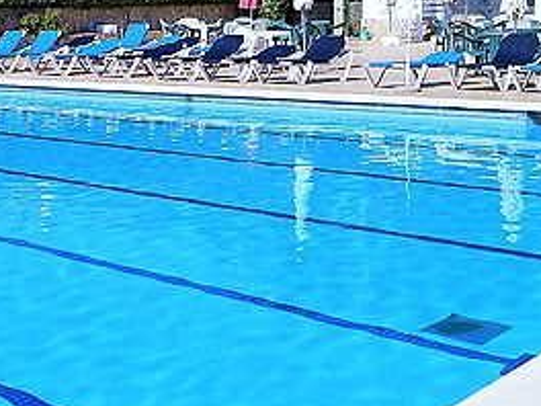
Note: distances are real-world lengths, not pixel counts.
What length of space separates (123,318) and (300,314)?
3.11ft

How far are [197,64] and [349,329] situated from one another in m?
12.3

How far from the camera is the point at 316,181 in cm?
1021

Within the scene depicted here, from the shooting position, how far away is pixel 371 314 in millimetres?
6247

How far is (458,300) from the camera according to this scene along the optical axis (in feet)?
21.4

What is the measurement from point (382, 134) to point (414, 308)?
22.8 feet

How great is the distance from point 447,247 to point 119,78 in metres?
11.5

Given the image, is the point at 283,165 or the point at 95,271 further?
the point at 283,165

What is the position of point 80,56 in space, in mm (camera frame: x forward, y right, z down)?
(19957, -3311, -2562)

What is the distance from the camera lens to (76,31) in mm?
27350

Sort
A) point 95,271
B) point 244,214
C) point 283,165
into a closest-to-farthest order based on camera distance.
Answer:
point 95,271
point 244,214
point 283,165

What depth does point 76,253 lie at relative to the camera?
301 inches

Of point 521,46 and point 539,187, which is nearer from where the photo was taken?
point 539,187

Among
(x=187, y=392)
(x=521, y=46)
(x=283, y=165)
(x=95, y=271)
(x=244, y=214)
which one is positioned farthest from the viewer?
(x=521, y=46)

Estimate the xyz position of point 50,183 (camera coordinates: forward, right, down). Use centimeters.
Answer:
(1035, -199, -18)

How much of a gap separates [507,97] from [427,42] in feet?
42.3

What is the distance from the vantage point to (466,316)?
6.22 metres

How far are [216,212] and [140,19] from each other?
20.3 meters

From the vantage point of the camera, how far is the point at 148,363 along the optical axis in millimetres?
5513

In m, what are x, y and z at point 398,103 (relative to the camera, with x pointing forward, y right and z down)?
(14.28, 1.56, -1.22)

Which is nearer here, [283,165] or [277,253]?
[277,253]

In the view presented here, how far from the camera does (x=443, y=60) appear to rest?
609 inches

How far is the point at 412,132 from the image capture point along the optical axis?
43.7 ft
